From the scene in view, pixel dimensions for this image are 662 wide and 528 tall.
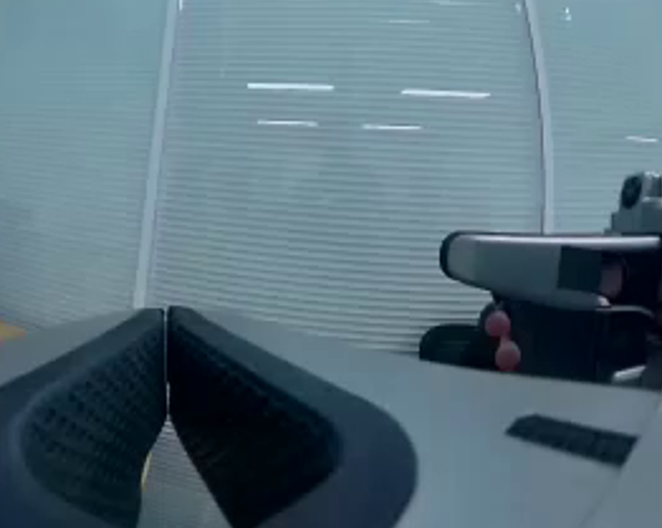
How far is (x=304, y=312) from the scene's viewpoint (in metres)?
1.101

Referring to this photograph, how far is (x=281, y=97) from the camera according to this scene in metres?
0.998

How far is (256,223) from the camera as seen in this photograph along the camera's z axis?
1045 mm

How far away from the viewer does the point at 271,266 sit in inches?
42.12

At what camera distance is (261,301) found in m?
1.083

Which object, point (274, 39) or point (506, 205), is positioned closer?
point (274, 39)

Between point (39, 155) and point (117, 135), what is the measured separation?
0.291 meters

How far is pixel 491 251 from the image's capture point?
0.192m

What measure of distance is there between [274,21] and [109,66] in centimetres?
53.6

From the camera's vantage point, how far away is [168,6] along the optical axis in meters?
0.901

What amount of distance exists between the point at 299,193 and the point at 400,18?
589mm

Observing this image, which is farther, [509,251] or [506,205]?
[506,205]

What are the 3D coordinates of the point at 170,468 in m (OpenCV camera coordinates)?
(-0.398, 0.612, 1.052)

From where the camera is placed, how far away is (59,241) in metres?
0.981

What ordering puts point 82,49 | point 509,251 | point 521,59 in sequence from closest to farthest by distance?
point 509,251 → point 82,49 → point 521,59

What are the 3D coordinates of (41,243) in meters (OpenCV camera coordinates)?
(-0.869, -0.005, 0.974)

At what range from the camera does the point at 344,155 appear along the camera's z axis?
3.434ft

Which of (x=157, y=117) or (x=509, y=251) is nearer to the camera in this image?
(x=509, y=251)

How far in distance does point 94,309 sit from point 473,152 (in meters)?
1.181

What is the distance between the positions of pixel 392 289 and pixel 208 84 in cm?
76.5

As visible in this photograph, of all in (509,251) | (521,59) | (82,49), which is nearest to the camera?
(509,251)

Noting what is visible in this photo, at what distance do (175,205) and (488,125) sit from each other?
916 millimetres

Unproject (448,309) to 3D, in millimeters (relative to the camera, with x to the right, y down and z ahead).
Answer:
(319, 129, 1150)
